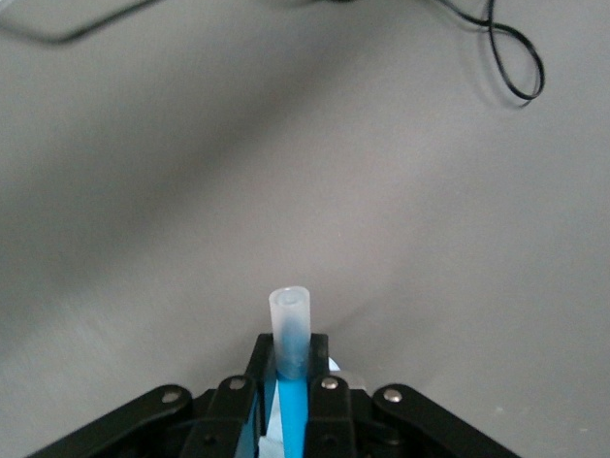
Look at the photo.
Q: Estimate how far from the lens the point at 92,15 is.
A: 283 mm
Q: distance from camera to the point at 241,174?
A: 297 mm
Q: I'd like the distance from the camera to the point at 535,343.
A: 327 mm
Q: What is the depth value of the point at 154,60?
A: 288 mm
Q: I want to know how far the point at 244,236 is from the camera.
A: 299 mm
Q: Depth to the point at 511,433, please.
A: 327 mm
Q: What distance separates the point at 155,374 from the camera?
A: 295 mm
